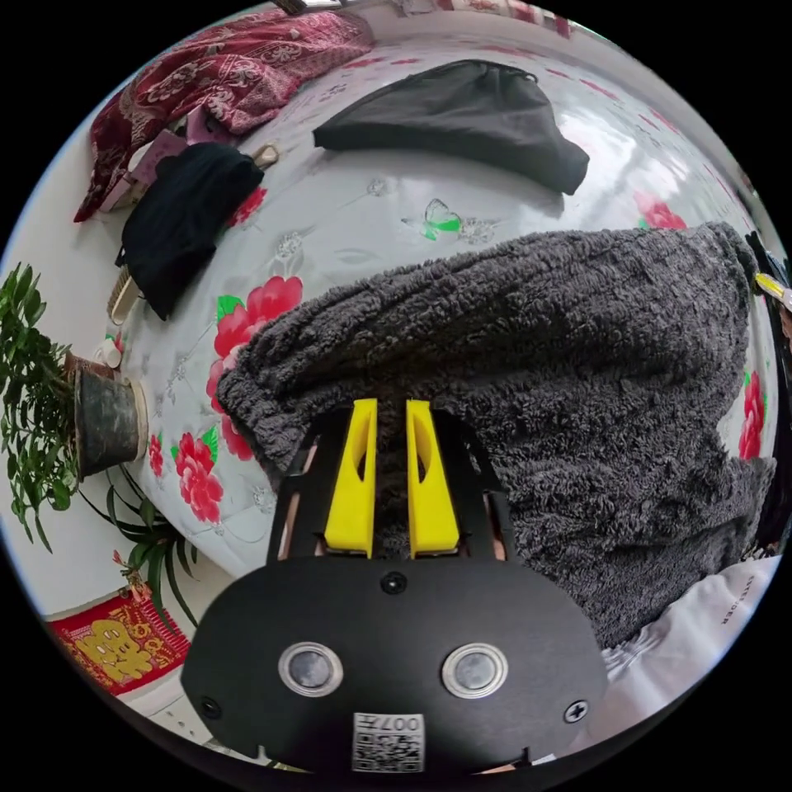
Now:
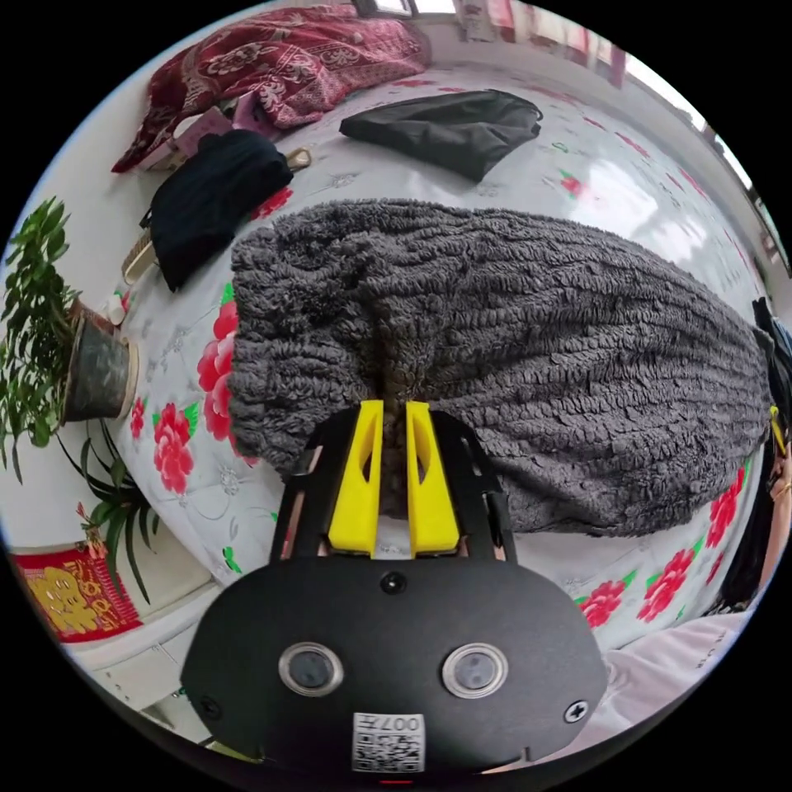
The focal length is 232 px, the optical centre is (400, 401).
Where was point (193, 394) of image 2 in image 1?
[208, 419]
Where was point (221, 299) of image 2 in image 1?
[216, 314]
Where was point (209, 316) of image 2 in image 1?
[207, 335]
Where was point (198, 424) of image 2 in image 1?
[219, 448]
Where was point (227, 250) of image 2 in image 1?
[211, 263]
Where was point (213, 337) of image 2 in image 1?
[216, 355]
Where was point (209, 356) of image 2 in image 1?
[216, 376]
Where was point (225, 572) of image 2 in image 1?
hidden
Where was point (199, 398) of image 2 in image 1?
[215, 421]
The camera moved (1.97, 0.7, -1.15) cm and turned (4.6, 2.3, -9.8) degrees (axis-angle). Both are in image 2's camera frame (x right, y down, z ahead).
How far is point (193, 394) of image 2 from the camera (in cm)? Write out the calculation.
Same point in image 1: (208, 419)
Lens distortion: too large to triangulate
Estimated depth ≈ 23.6 cm
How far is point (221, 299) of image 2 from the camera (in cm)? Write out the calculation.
Same point in image 1: (216, 314)
Lens distortion: too large to triangulate
Estimated depth ≈ 24.0 cm
